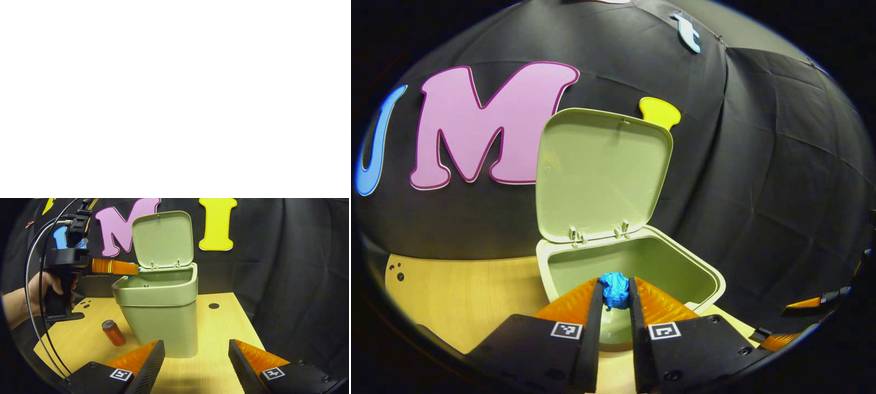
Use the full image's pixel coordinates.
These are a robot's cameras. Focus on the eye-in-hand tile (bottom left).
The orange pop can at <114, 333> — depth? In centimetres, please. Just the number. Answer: 43.9
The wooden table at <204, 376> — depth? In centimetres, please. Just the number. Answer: 31.7
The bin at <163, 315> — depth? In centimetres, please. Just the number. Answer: 30.0
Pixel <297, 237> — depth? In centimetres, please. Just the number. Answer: 33.9
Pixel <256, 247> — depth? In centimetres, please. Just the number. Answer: 52.1
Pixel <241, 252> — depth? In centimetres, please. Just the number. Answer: 55.5
